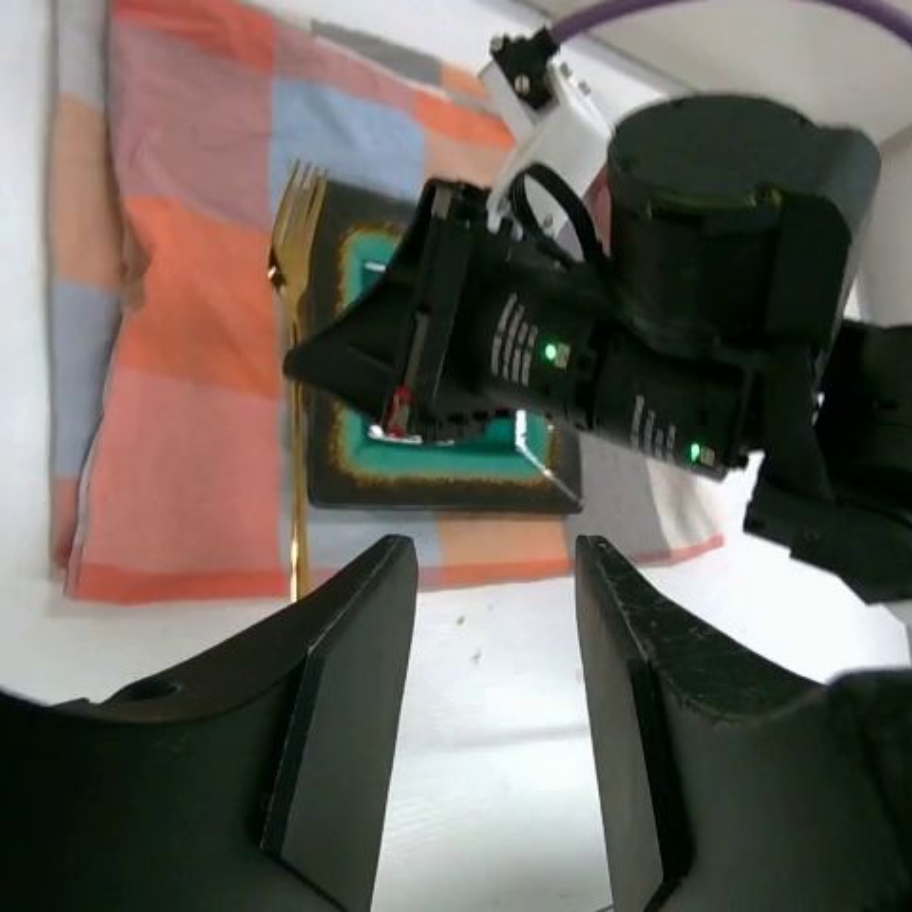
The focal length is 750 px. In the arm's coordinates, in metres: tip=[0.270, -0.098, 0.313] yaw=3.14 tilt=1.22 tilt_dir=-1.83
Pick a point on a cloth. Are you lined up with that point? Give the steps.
Cloth: pixel (192, 103)
Where the gripper would land if lowered straight down: (182, 615)
Offset right in the image ≈ -0.027 m
Offset up in the image ≈ 0.294 m
Image right, in the arm's axes = (cos(yaw), sin(yaw)) = (cos(3.14), sin(3.14)) = (-1.000, 0.002)
Image up, in the arm's axes = (-sin(yaw), cos(yaw)) = (-0.002, -1.000)
Move = offset right · image right + offset up · image up = -0.027 · (-1.000, 0.002) + 0.294 · (-0.002, -1.000) = (0.026, -0.294) m
Goal = tip + move = (0.270, -0.098) + (0.026, -0.294) = (0.296, -0.392) m
Distance to move = √(0.026² + (-0.294)²) = 0.295 m
Lined up (within 0.02 m)? 0.295 ≥ 0.02, so no
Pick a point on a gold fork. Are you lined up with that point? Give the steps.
Gold fork: pixel (301, 200)
Where the gripper would land if lowered straight down: (182, 615)
Offset right in the image ≈ 0.041 m
Offset up in the image ≈ 0.253 m
Image right, in the arm's axes = (cos(yaw), sin(yaw)) = (cos(3.14), sin(3.14)) = (-1.000, 0.002)
Image up, in the arm's axes = (-sin(yaw), cos(yaw)) = (-0.002, -1.000)
Move = offset right · image right + offset up · image up = 0.041 · (-1.000, 0.002) + 0.253 · (-0.002, -1.000) = (-0.042, -0.253) m
Goal = tip + move = (0.270, -0.098) + (-0.042, -0.253) = (0.228, -0.351) m
Distance to move = √((-0.042)² + (-0.253)²) = 0.256 m
Lined up (within 0.02 m)? 0.256 ≥ 0.02, so no
